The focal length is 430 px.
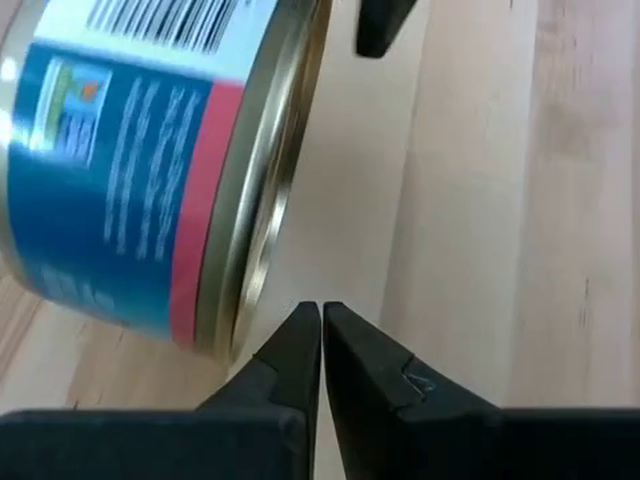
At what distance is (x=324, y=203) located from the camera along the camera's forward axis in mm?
148

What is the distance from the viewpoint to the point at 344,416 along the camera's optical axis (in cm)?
8.2

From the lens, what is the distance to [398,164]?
15.7 centimetres

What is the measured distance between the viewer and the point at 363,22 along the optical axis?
0.250 ft

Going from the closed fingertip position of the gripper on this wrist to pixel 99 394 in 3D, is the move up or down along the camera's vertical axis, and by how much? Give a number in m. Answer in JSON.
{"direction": "down", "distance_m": 0.025}

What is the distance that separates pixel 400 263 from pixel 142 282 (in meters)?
0.099

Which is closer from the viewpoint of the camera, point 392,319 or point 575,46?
point 392,319

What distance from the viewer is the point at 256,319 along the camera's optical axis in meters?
0.135

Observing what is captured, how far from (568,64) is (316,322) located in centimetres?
16.3

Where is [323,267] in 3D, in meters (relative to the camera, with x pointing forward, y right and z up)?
(0.143, 0.001, -0.009)

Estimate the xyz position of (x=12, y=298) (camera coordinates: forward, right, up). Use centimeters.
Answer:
(12.1, -9.2, -1.7)

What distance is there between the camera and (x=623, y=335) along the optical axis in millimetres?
160

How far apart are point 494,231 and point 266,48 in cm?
12.3

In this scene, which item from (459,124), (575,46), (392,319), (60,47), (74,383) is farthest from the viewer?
(575,46)

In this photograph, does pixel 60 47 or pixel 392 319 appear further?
pixel 392 319

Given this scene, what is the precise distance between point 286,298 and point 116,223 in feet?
0.268

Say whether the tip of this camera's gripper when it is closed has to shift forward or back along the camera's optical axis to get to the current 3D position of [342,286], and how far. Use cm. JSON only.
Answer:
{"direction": "forward", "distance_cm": 3.3}

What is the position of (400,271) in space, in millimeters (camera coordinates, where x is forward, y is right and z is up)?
(148, 27, -11)

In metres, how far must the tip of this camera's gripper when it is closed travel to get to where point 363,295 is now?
0.037

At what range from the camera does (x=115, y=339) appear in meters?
0.125

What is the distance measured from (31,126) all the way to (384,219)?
11.3 cm

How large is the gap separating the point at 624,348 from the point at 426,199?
86 mm

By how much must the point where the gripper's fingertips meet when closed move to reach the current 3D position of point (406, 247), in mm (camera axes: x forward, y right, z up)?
(41, 29, 18)

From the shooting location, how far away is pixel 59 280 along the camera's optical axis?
70mm

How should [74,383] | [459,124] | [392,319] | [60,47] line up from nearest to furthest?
[60,47]
[74,383]
[392,319]
[459,124]

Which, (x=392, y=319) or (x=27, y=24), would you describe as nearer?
(x=27, y=24)

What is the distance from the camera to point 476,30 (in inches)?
7.04
